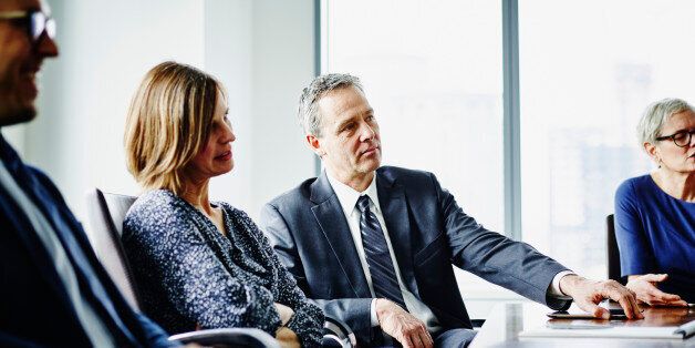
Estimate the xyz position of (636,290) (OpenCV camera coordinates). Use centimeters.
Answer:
(85, 34, 235)

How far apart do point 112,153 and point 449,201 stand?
85.7 inches

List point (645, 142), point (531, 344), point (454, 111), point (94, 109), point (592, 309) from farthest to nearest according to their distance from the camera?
point (454, 111) > point (94, 109) > point (645, 142) > point (592, 309) > point (531, 344)

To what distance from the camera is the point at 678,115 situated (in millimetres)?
3117

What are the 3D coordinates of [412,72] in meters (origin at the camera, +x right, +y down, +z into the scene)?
(0.41, -0.65, 5.11)

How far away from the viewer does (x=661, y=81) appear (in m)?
4.84

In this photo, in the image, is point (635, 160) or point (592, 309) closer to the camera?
point (592, 309)

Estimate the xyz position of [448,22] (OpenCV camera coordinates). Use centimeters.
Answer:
(64, -95, 504)

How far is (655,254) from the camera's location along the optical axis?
3053mm

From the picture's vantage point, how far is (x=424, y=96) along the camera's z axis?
508 centimetres

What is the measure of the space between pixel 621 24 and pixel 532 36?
534 millimetres

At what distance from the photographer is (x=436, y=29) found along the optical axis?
16.6ft

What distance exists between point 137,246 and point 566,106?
11.7 feet

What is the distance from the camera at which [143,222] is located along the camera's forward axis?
1.92 meters

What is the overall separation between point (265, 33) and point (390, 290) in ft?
9.00

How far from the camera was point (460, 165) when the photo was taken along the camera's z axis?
5031 millimetres

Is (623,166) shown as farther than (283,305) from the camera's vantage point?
Yes

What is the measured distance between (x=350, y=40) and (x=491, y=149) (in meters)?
1.15

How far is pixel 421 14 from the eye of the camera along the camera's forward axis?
5.08 m

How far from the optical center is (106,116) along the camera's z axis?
4254 mm

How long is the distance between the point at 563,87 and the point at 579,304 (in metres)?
3.02

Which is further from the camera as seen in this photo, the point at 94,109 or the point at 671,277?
the point at 94,109

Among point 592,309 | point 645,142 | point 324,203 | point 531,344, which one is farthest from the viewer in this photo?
point 645,142
